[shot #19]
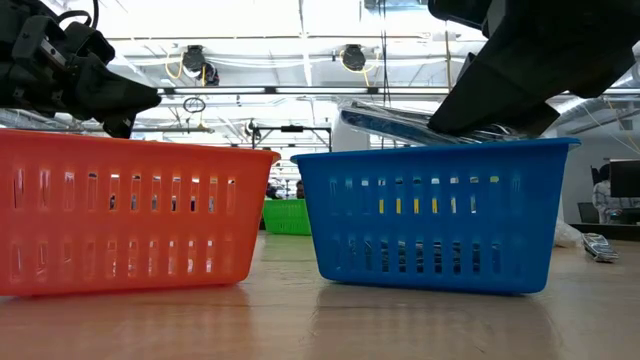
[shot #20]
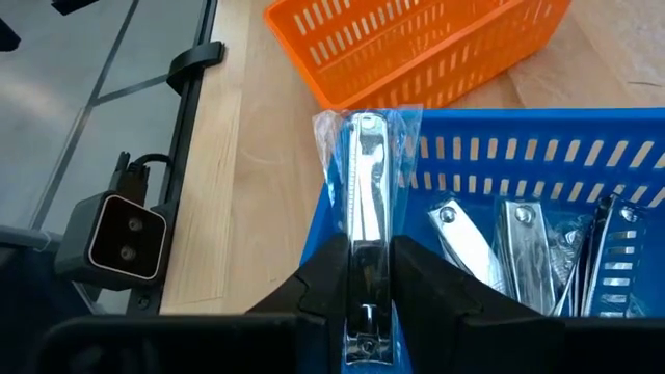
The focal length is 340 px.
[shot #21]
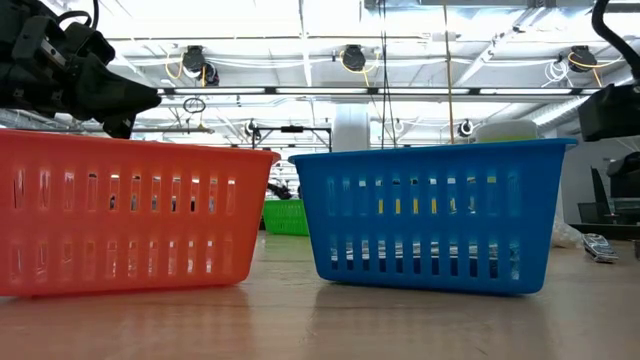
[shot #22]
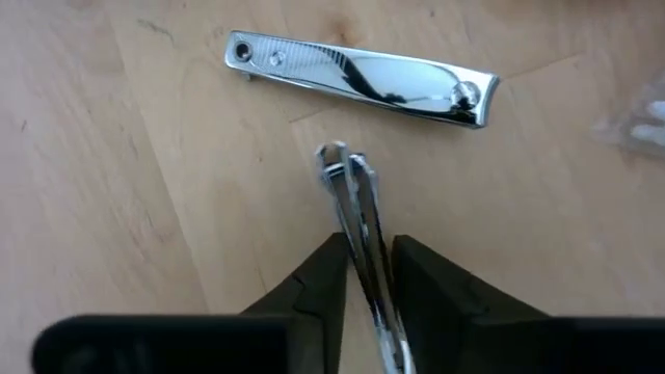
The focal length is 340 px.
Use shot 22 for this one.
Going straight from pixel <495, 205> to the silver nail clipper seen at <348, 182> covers 4.1 cm.
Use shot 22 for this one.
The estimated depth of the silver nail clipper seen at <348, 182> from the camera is 9.1 cm.
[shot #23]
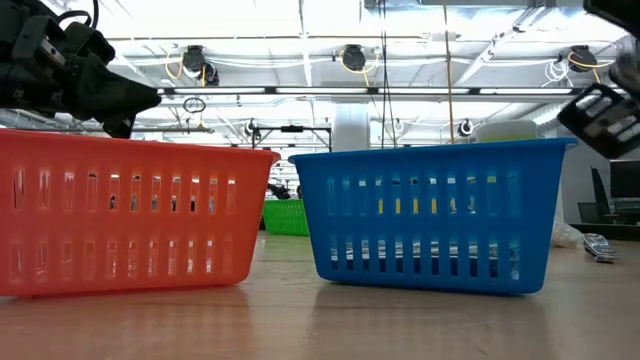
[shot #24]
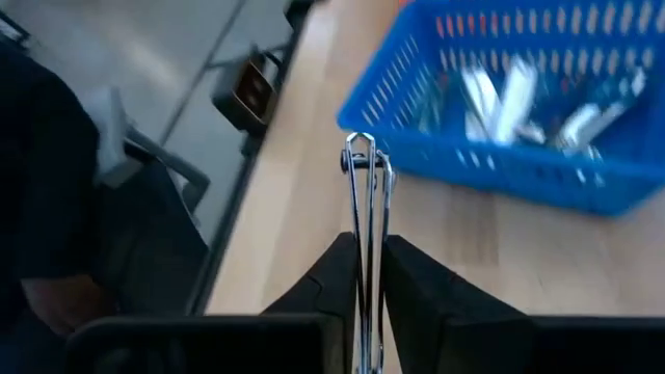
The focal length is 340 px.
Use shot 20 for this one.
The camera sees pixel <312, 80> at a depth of 16.6 cm.
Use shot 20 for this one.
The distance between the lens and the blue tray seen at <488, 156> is 15.2 cm.
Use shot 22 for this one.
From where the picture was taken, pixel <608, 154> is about 9.3 cm away.
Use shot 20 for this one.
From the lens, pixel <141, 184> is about 22.5 cm away.
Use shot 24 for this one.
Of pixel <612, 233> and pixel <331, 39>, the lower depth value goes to pixel <612, 233>.
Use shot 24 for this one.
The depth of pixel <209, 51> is 244.4 cm.
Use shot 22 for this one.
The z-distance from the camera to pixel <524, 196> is 9.7 cm.
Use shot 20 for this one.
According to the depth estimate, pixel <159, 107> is 174.6 cm from the camera.
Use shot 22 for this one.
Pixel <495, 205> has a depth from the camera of 9.3 cm.
